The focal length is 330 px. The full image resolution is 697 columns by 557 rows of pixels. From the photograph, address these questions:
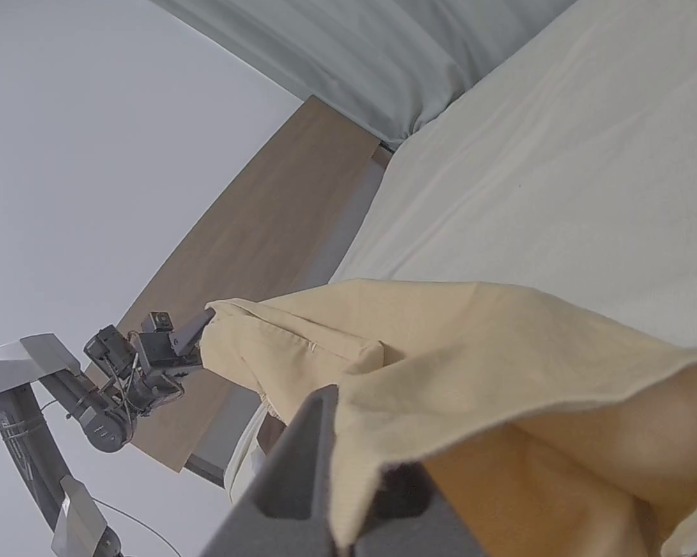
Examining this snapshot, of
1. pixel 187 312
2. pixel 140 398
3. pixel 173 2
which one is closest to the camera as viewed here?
pixel 140 398

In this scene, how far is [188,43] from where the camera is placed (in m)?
1.20

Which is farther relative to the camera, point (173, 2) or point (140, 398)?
point (173, 2)

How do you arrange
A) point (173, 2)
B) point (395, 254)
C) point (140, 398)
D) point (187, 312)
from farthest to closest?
point (173, 2), point (187, 312), point (395, 254), point (140, 398)

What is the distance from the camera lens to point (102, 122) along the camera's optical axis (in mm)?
1000

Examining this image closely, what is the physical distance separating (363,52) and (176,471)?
1.58m

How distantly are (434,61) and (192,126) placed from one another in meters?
0.98

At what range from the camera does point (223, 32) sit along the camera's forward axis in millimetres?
1182

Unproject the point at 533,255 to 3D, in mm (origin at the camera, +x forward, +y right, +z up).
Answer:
(406, 244, 24)

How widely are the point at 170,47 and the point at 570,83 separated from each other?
5.182ft

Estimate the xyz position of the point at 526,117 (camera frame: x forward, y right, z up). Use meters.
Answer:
(0.590, 0.380, 0.322)

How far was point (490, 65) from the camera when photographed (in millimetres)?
950

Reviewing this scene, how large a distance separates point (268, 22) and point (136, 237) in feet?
3.32

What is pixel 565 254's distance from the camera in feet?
1.17

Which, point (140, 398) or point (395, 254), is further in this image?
point (395, 254)

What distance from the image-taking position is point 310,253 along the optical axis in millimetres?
1196

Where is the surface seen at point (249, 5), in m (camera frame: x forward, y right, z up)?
(1.042, -0.414, 1.111)

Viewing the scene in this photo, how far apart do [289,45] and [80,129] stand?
3.071 feet

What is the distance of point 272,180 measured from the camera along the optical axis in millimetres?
1192

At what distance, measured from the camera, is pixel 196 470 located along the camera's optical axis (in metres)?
0.87

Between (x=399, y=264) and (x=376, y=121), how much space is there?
911mm

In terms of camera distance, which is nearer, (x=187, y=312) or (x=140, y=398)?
(x=140, y=398)

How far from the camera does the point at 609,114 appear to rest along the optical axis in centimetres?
37.5
